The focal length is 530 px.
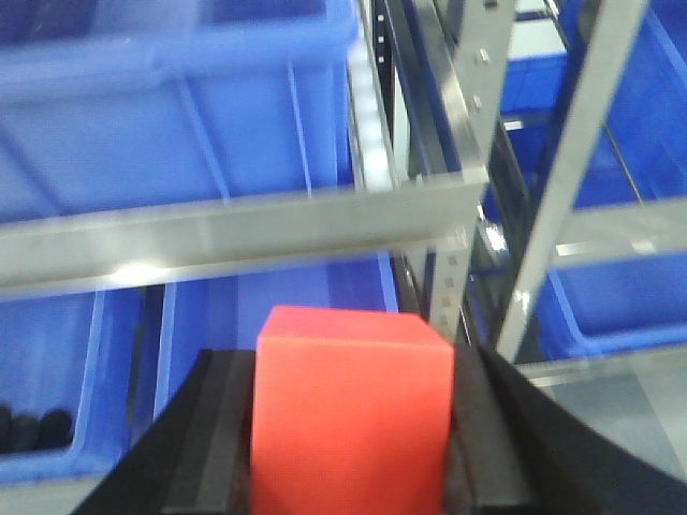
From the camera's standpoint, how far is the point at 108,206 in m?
0.398

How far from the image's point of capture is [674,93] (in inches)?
26.41

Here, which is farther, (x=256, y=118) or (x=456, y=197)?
(x=456, y=197)

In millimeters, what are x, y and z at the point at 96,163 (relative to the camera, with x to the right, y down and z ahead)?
(-171, -54, 370)

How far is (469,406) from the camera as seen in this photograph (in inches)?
3.72

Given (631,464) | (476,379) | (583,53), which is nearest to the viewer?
(631,464)

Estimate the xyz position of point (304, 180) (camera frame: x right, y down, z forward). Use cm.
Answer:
(-2.9, -4.5, 39.6)

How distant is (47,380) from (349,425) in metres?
1.015

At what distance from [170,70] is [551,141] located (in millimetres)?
357

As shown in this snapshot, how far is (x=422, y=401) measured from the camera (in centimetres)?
9.2

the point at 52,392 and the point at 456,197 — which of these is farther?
the point at 52,392

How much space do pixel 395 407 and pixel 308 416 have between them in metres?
0.015

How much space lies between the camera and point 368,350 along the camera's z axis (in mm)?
91

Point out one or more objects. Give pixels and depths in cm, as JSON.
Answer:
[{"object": "red block", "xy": [349, 413], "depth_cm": 9.1}, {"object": "shelf", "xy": [248, 232], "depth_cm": 47.0}]

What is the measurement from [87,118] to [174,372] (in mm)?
506

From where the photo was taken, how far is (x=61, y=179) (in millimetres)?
360

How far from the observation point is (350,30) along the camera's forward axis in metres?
0.321

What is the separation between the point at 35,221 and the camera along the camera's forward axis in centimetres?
40.5
